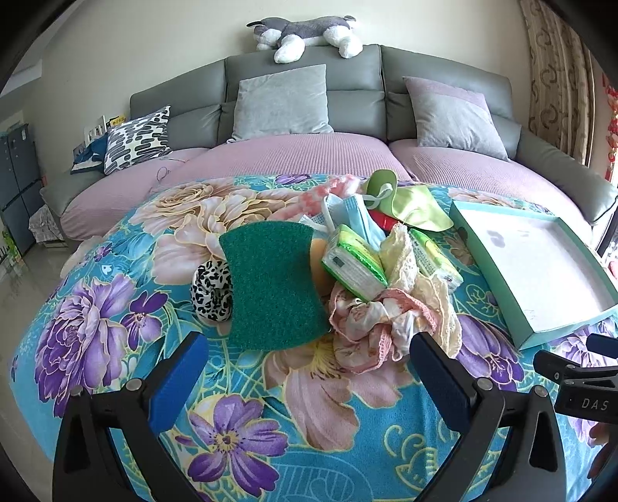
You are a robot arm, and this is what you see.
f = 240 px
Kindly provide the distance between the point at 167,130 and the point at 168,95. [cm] about 27 centimetres
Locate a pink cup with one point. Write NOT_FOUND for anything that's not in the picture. NOT_FOUND
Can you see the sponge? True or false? true
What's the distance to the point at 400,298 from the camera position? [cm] about 15 centimetres
